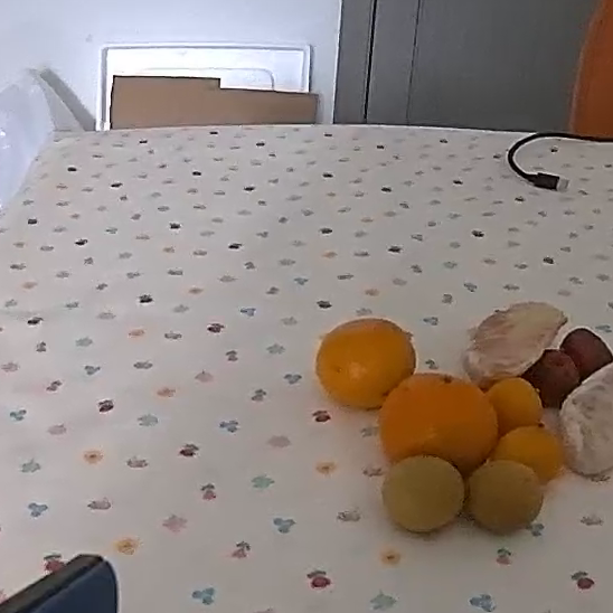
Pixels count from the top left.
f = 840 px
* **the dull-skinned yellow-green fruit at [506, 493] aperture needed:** 2.7 centimetres
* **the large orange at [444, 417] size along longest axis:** 4.2 centimetres
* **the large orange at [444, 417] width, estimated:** 2.9 centimetres
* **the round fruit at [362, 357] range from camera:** 32.6 centimetres
